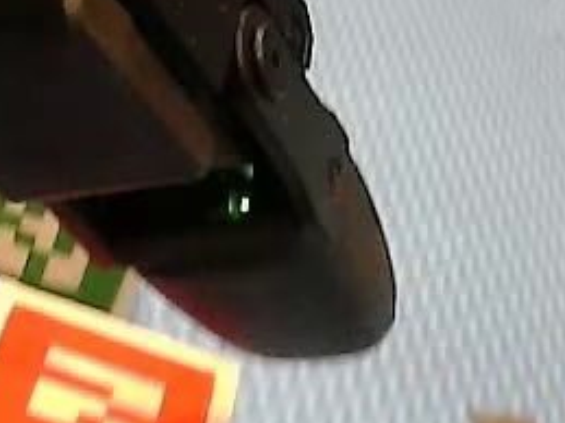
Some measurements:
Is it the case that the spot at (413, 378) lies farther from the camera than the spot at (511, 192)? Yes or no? no
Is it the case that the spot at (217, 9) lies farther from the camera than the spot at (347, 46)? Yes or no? no
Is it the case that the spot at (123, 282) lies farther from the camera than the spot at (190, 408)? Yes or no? yes
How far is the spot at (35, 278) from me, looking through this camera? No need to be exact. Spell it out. twenty-two centimetres
